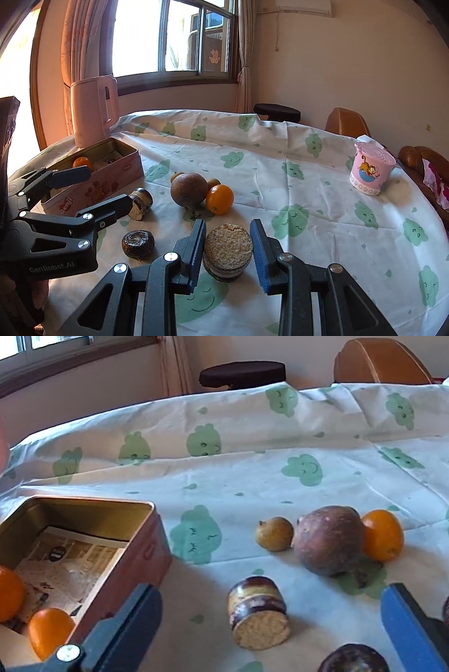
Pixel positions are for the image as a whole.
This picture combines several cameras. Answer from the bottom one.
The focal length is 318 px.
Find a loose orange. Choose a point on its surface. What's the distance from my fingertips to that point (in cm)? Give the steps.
Where the fingertips would meet: pixel (269, 584), depth ~ 13.1 cm
Loose orange: pixel (383, 535), depth ~ 20.8 cm
Ahead = object depth - fingertip depth = 20.8 - 13.1 = 7.7 cm
Right of the fingertips ~ 7.8 cm
Down from the fingertips ~ -1.2 cm
Straight-line distance = sqrt(ahead**2 + right**2 + down**2) = sqrt(7.7**2 + 7.8**2 + (-1.2)**2) = 11.0 cm
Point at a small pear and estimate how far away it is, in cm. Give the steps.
Pixel: (274, 534)
Edge pixels: (269, 551), (278, 516)
Apparent size = sqrt((278 - 269)**2 + (551 - 516)**2) = 36 px
Actual size ~ 2.7 cm
Distance from the camera = focal length * actual size / apparent size = 318 * 2.7 / 36 = 23.9 cm
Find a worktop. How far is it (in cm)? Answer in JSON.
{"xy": [330, 458], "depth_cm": 36.1}
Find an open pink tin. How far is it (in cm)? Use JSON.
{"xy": [36, 593], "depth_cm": 19.2}
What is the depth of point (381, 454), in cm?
37.2
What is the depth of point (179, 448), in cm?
38.1
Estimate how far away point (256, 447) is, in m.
0.389
